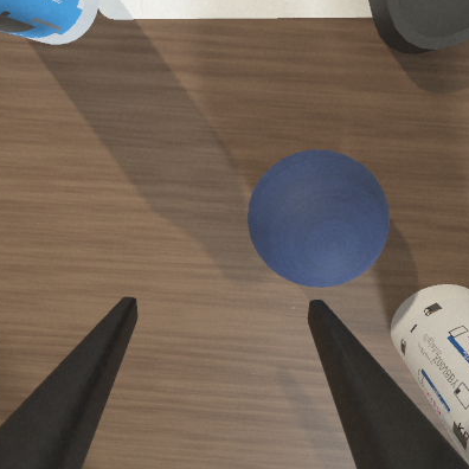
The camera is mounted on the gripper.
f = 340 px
**In the left-right direction, how far is the ball from the fingers?
Options: right 38 mm | left 38 mm**
right 38 mm

**the 3d offset from hand to pixel (x=33, y=46) in hand frame
Options: right 100 mm, then up 98 mm, then forward 89 mm | left 100 mm, then up 98 mm, then forward 89 mm | right 100 mm, then down 98 mm, then forward 89 mm | left 100 mm, then down 98 mm, then forward 89 mm**
left 100 mm, then up 98 mm, then forward 89 mm

**On which side, left or right, of the fingers is pixel (x=79, y=280)?
Options: left | right**
left

**Fingertips to pixel (x=1, y=135): how far?
Options: 338 mm | 79 mm | 38 mm | 163 mm**
163 mm

**If the hand keeps moving straight where it points, how far until the fingertips are level with the ball?**
19 mm

**How much should the hand move up or down, in its own frame, to line up with the ball?
Options: up 29 mm | down 29 mm**
up 29 mm

